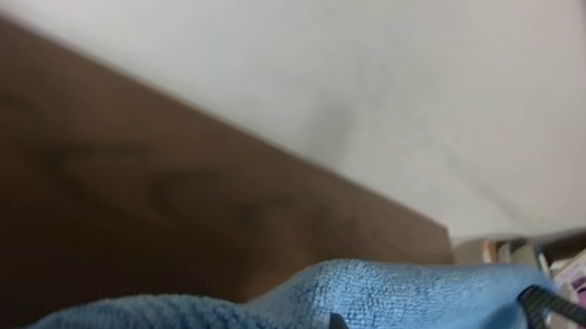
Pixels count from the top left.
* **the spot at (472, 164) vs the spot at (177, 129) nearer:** The spot at (177, 129).
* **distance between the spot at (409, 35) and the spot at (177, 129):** 256 mm.
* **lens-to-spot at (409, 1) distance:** 406 mm.
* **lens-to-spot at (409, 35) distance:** 444 mm.
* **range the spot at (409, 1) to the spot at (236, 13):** 164 mm.
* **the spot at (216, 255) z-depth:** 395 mm.
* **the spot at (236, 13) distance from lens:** 388 mm.
